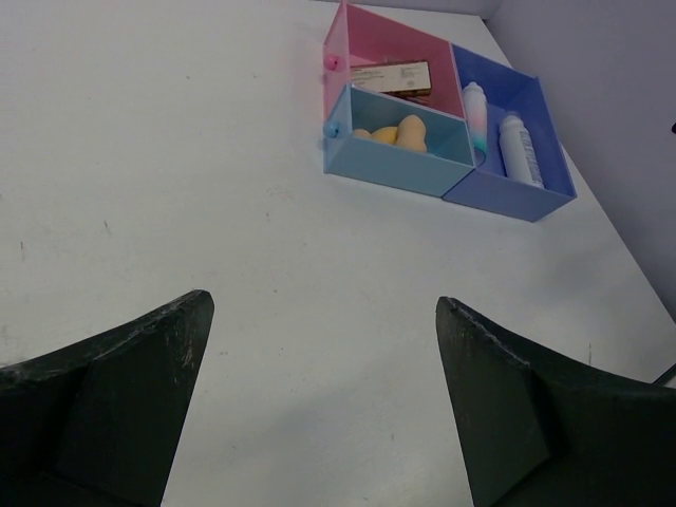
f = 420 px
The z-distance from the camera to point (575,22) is 71 cm.
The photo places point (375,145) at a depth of 45 cm.
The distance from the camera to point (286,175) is 47 cm.
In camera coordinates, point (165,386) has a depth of 11 cm.
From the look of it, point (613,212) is 72 cm from the camera.
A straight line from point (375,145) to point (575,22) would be 53 cm long.
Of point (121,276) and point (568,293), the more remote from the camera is point (568,293).
